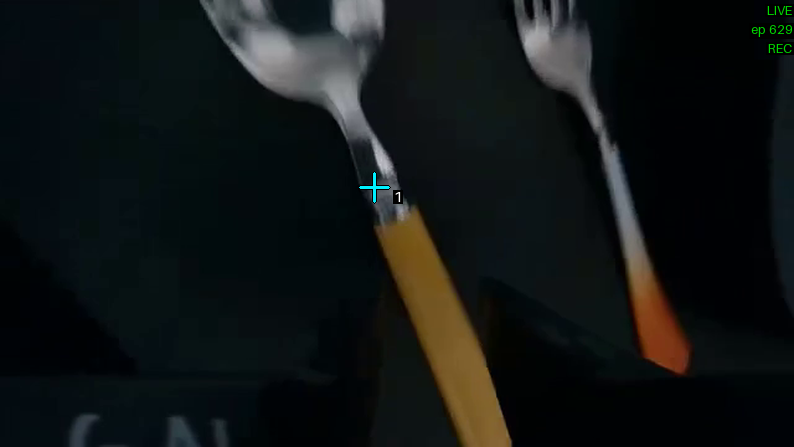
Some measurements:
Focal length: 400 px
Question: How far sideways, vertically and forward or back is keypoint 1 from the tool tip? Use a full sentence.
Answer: For the tool tip to get to keypoint 1, move it 0.7 inches left, 1.0 inches up and 0.8 inches forward.

